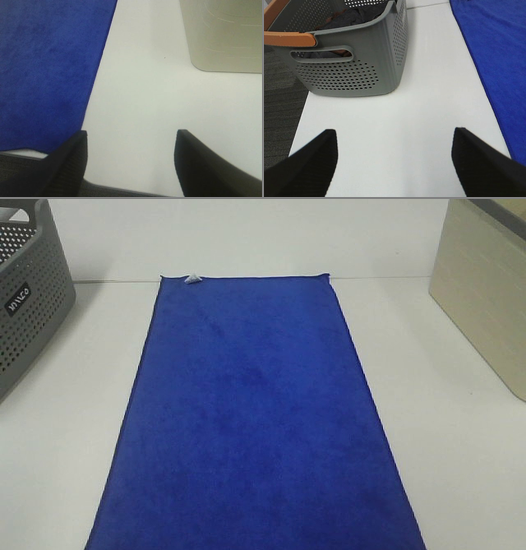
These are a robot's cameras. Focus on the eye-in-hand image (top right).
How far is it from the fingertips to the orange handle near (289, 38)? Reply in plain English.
The separation between the fingertips and the orange handle near (289, 38) measures 29.3 cm.
